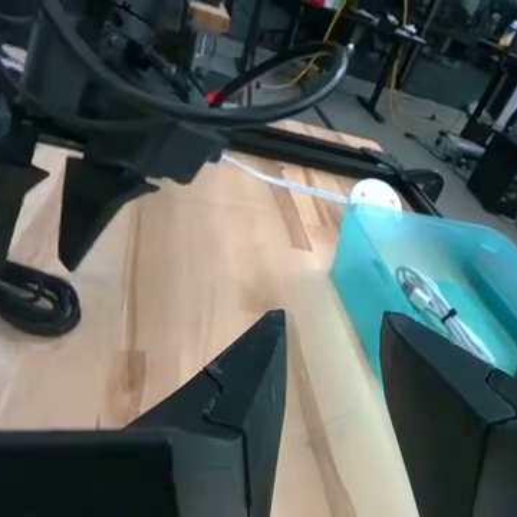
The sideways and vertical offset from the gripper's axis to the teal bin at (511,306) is 19 cm to the right and 15 cm down.
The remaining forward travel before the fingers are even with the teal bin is 31 cm.
